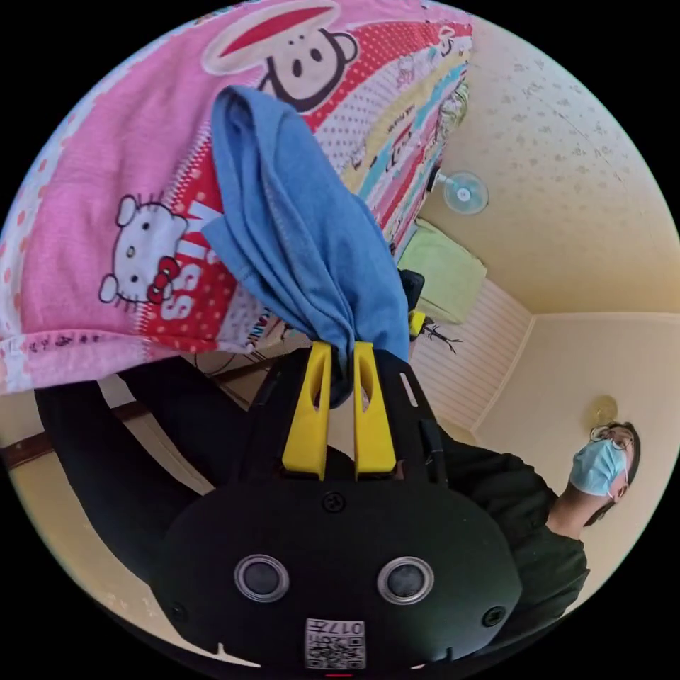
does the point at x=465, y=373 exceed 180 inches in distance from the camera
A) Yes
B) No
B
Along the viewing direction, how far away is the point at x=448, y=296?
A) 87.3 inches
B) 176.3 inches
A
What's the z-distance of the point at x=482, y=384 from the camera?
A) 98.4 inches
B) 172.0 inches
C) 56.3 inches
A
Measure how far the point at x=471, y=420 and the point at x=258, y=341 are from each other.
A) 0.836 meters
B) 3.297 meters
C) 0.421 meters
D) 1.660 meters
B
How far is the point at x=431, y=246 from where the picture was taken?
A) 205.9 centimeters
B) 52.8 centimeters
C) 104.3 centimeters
A
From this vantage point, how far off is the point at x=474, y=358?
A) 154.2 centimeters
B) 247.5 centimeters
B
